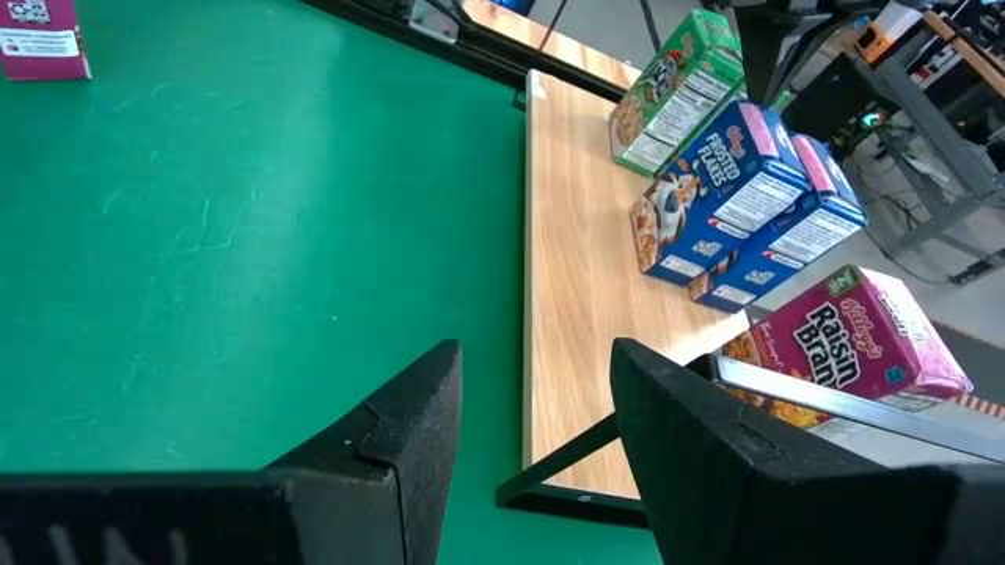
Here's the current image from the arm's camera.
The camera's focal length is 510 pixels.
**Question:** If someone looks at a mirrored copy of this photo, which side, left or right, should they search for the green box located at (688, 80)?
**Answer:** Left

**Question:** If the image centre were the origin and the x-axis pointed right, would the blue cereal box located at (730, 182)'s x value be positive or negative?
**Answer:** Positive

